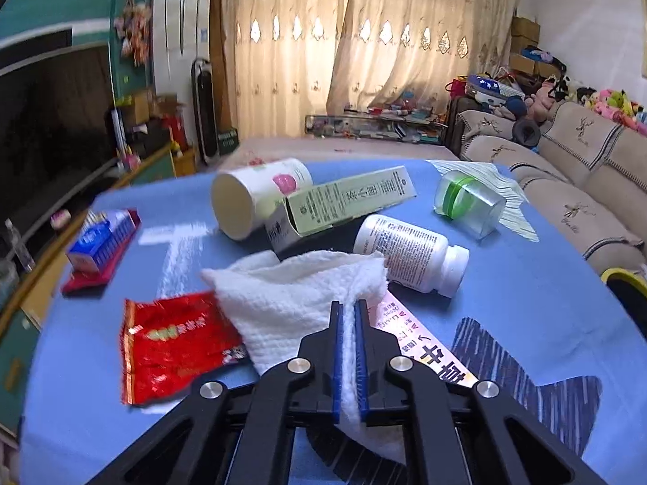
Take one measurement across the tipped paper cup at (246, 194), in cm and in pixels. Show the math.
Physical size ≈ 9.8 cm
Endpoints: (215, 217), (297, 159)
Size in the image = √((297 - 215)² + (217 - 159)²) = 100 px
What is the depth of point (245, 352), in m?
0.155
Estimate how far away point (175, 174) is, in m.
1.768
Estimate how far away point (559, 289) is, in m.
0.221
